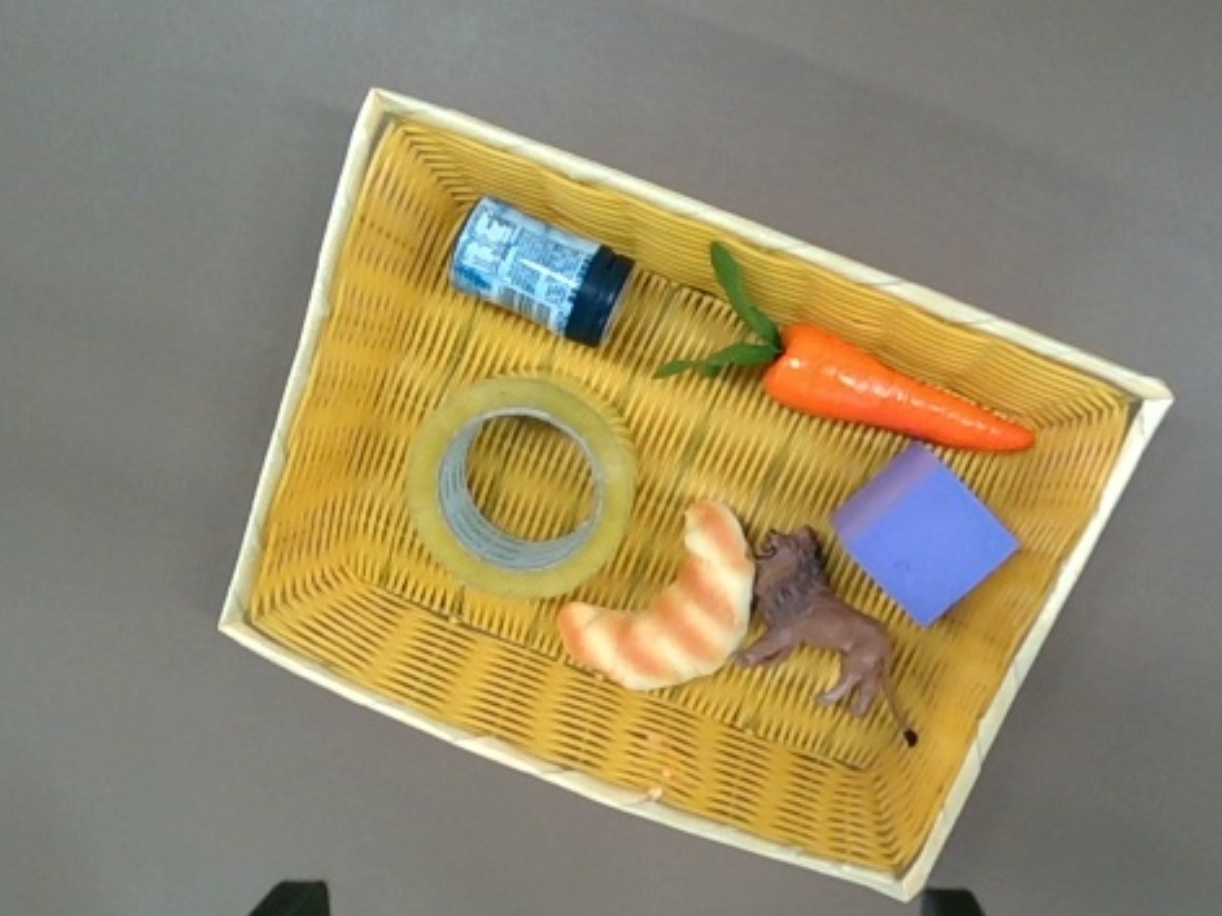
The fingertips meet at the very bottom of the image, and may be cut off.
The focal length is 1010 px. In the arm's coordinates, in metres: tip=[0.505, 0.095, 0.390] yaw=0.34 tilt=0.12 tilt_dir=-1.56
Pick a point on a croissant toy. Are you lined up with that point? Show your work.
Croissant toy: at (655, 613)
Going straight down, the gripper lands at: (702, 490)
Offset right in the picture ≈ -0.026 m
Offset up in the picture ≈ -0.061 m
Picture right, in the arm's axes = (cos(yaw), sin(yaw)) = (cos(0.34), sin(0.34)) = (0.943, 0.333)
Picture up, in the arm's axes = (-sin(yaw), cos(yaw)) = (-0.333, 0.943)
Move = offset right × picture right + offset up × picture up = -0.026 × (0.943, 0.333) + (-0.061) × (-0.333, 0.943) = (-0.004, -0.066) m
Goal = tip + move = (0.505, 0.095) + (-0.004, -0.066) = (0.501, 0.029) m
Length of the move = √((-0.004)² + (-0.066)²) = 0.066 m
Lined up (within 0.02 m)? 0.066 ≥ 0.02, so no
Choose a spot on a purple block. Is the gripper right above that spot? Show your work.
Purple block: at (927, 533)
Going straight down, the gripper lands at: (702, 490)
Offset right in the picture ≈ 0.108 m
Offset up in the picture ≈ -0.010 m
Picture right, in the arm's axes = (cos(yaw), sin(yaw)) = (cos(0.34), sin(0.34)) = (0.943, 0.333)
Picture up, in the arm's axes = (-sin(yaw), cos(yaw)) = (-0.333, 0.943)
Move = offset right × picture right + offset up × picture up = 0.108 × (0.943, 0.333) + (-0.010) × (-0.333, 0.943) = (0.105, 0.027) m
Goal = tip + move = (0.505, 0.095) + (0.105, 0.027) = (0.610, 0.122) m
Length of the move = √(0.105² + 0.027²) = 0.108 m
Lined up (within 0.02 m)? 0.108 ≥ 0.02, so no
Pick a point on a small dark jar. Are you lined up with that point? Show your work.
Small dark jar: at (538, 273)
Going straight down, the gripper lands at: (702, 490)
Offset right in the picture ≈ -0.073 m
Offset up in the picture ≈ 0.113 m
Picture right, in the arm's axes = (cos(yaw), sin(yaw)) = (cos(0.34), sin(0.34)) = (0.943, 0.333)
Picture up, in the arm's axes = (-sin(yaw), cos(yaw)) = (-0.333, 0.943)
Move = offset right × picture right + offset up × picture up = -0.073 × (0.943, 0.333) + 0.113 × (-0.333, 0.943) = (-0.106, 0.082) m
Goal = tip + move = (0.505, 0.095) + (-0.106, 0.082) = (0.399, 0.177) m
Length of the move = √((-0.106)² + 0.082²) = 0.134 m
Lined up (within 0.02 m)? 0.134 ≥ 0.02, so no
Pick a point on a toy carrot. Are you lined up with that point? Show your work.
Toy carrot: at (883, 385)
Going straight down, the gripper lands at: (702, 490)
Offset right in the picture ≈ 0.090 m
Offset up in the picture ≈ 0.057 m
Picture right, in the arm's axes = (cos(yaw), sin(yaw)) = (cos(0.34), sin(0.34)) = (0.943, 0.333)
Picture up, in the arm's axes = (-sin(yaw), cos(yaw)) = (-0.333, 0.943)
Move = offset right × picture right + offset up × picture up = 0.090 × (0.943, 0.333) + 0.057 × (-0.333, 0.943) = (0.066, 0.084) m
Goal = tip + move = (0.505, 0.095) + (0.066, 0.084) = (0.571, 0.179) m
Length of the move = √(0.066² + 0.084²) = 0.107 m
Lined up (within 0.02 m)? 0.107 ≥ 0.02, so no
